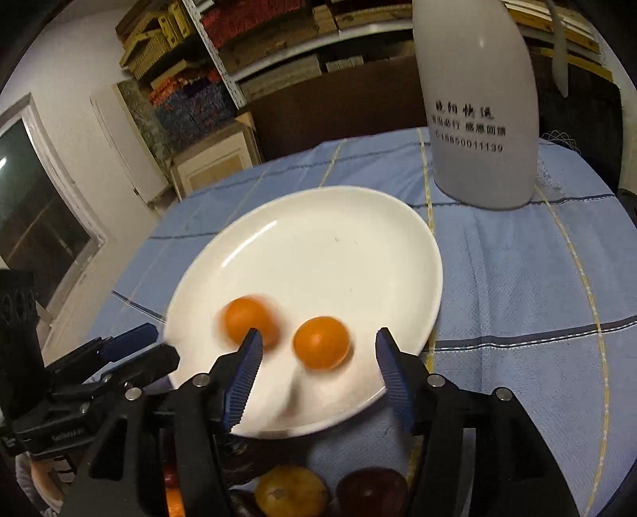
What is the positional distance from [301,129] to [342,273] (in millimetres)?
955

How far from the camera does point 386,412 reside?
0.133 metres

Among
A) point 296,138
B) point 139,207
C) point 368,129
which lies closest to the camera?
point 368,129

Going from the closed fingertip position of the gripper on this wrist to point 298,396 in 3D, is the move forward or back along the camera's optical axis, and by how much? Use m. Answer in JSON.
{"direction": "forward", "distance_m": 0.022}

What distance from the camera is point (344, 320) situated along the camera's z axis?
18.4 centimetres

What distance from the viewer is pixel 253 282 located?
0.248 metres

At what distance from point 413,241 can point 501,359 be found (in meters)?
0.115

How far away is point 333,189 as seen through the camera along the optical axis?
26.4cm

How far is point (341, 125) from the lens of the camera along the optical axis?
0.889 metres

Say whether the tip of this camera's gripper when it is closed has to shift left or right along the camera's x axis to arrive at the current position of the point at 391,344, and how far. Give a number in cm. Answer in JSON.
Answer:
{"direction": "right", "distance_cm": 3.0}

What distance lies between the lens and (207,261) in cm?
26.6

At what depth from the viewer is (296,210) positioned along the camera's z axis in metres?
0.281

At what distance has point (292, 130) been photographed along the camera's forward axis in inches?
37.32

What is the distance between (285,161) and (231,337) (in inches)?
16.35

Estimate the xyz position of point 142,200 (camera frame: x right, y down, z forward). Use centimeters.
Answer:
(-102.9, -40.9, 109.8)

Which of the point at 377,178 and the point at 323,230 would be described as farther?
the point at 377,178

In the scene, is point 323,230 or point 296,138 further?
point 296,138

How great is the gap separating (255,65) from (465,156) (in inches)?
41.84

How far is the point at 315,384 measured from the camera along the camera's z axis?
155mm

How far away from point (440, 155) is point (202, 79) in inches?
60.33

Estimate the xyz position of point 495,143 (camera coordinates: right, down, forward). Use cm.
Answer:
(16.0, -11.7, 16.0)

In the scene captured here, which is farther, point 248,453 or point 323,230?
point 323,230

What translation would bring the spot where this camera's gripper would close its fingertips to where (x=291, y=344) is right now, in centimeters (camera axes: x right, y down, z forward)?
(-2.4, 2.1, 5.5)

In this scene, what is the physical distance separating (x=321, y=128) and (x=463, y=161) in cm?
88.5

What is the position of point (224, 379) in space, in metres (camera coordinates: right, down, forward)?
(-0.034, 0.038, 0.075)

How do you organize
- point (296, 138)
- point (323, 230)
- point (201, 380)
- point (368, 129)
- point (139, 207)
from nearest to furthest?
point (201, 380)
point (323, 230)
point (368, 129)
point (296, 138)
point (139, 207)

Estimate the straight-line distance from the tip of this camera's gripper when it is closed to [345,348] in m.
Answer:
0.027
